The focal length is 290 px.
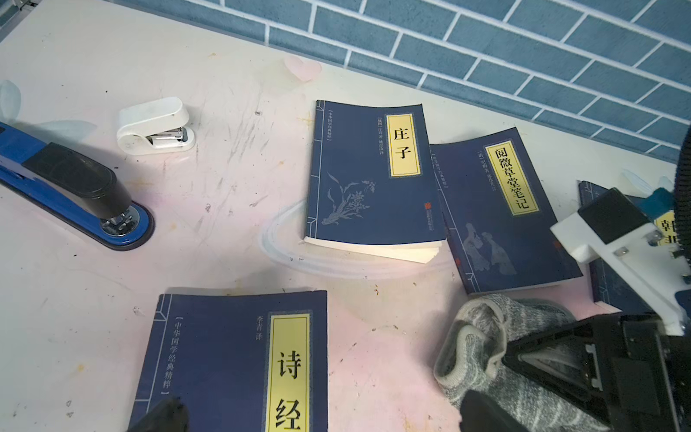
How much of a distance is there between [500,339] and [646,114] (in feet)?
1.702

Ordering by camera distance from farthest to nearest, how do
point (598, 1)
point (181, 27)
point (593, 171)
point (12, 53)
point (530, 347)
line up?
point (593, 171) → point (598, 1) → point (181, 27) → point (12, 53) → point (530, 347)

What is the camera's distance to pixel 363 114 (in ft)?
1.180

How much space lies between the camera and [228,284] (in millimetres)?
237

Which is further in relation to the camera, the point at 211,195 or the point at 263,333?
the point at 211,195

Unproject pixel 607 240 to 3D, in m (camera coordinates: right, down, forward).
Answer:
(0.182, 0.017, 0.219)

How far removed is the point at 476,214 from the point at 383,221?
124mm

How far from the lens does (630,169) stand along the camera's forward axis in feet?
1.676

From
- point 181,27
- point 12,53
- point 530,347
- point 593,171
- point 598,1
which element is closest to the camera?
point 530,347

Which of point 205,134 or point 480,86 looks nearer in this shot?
point 205,134

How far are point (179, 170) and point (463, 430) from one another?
0.288 meters

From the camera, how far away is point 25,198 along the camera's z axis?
21.9 cm

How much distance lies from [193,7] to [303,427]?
48.4 cm

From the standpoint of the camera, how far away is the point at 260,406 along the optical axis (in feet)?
0.598

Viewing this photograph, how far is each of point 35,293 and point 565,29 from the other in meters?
0.627

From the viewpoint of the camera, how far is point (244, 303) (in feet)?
0.704

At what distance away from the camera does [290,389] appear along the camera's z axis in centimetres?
18.7

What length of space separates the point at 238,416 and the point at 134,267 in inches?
5.41

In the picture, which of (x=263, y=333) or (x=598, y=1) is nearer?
(x=263, y=333)

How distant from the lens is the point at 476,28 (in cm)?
42.1

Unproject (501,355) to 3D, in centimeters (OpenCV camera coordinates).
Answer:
(12.2, 10.4, 23.6)

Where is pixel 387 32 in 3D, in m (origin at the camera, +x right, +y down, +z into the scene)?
(0.056, -0.236, 0.425)

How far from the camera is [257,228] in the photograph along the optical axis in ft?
0.879
